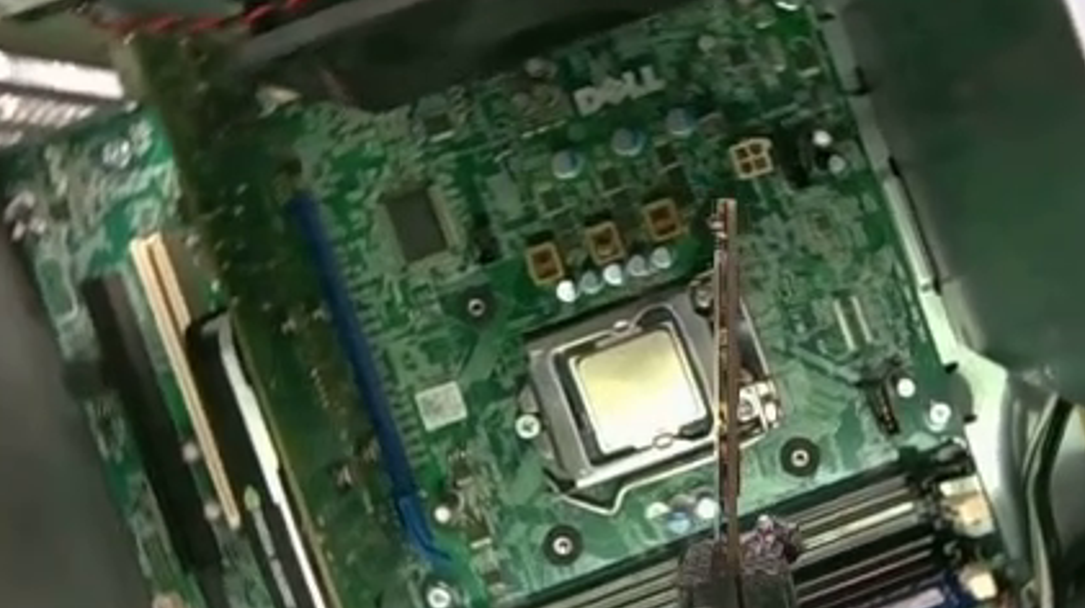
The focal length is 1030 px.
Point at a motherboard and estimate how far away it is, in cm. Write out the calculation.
Position in the image: (390, 354)
Endpoints: (94, 437), (920, 296)
Span in pixels = √((920 - 94)² + (437 - 296)²) = 838 px
Physical span ≈ 24.8 cm
Depth = focal length × physical span / span in pixels = 1030 × 24.8 / 838 = 30.5 cm
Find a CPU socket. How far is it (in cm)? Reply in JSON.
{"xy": [624, 377], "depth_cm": 29.8}
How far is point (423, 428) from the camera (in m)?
0.302
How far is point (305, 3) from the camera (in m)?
0.160
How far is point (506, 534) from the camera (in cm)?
30.3
